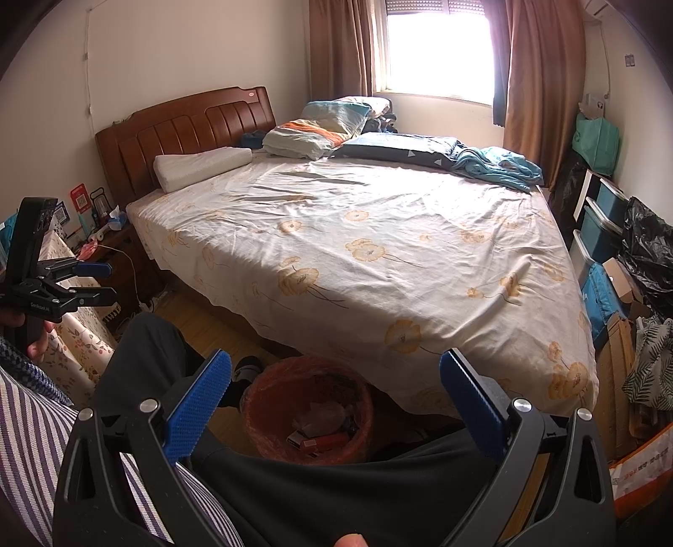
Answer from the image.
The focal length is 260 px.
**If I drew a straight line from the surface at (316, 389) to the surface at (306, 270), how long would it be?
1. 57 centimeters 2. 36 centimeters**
2. 36 centimeters

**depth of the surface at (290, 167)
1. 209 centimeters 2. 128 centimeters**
2. 128 centimeters

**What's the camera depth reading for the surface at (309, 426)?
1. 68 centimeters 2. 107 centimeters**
1. 68 centimeters

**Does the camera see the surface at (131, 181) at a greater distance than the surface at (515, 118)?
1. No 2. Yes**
1. No

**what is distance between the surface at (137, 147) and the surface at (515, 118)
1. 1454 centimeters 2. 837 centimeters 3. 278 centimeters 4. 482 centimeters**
3. 278 centimeters

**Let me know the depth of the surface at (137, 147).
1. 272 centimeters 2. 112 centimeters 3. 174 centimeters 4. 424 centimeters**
2. 112 centimeters

